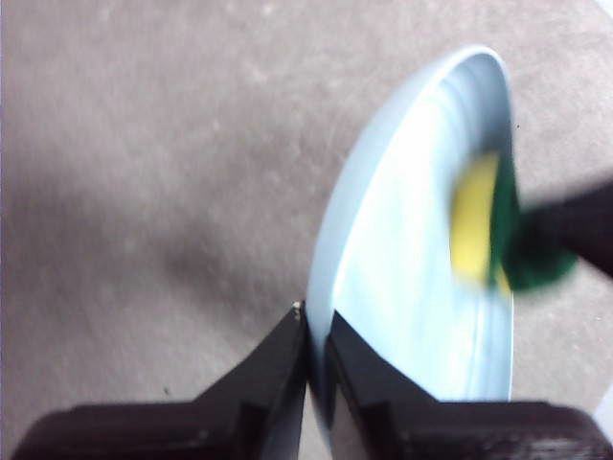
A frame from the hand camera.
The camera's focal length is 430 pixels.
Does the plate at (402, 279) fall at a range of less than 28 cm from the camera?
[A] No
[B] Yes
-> B
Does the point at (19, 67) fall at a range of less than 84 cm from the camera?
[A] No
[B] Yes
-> B
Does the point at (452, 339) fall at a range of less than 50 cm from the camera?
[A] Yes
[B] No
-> A
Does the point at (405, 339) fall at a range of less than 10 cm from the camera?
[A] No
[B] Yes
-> A
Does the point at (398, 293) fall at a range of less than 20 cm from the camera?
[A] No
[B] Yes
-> B
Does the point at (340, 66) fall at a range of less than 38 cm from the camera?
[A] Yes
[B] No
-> B
